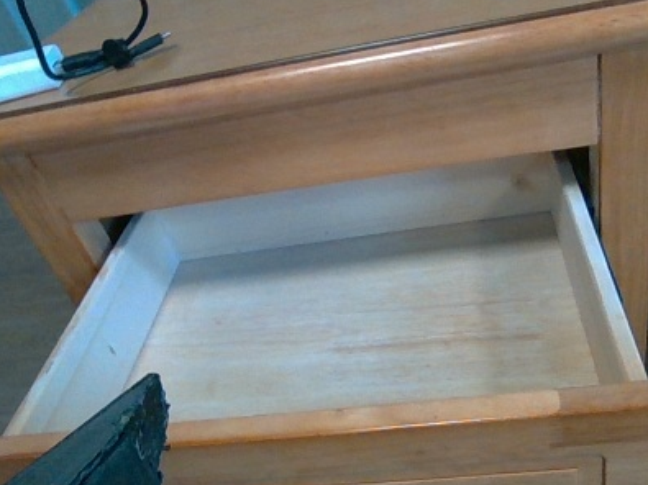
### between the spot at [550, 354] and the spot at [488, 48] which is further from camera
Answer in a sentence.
As for the spot at [550, 354] and the spot at [488, 48], the farther away is the spot at [550, 354].

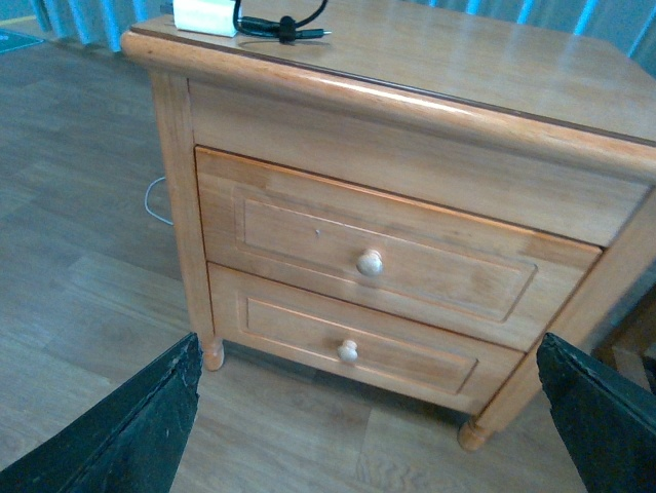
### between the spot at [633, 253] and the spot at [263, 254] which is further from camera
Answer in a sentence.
As for the spot at [633, 253] and the spot at [263, 254], the farther away is the spot at [263, 254].

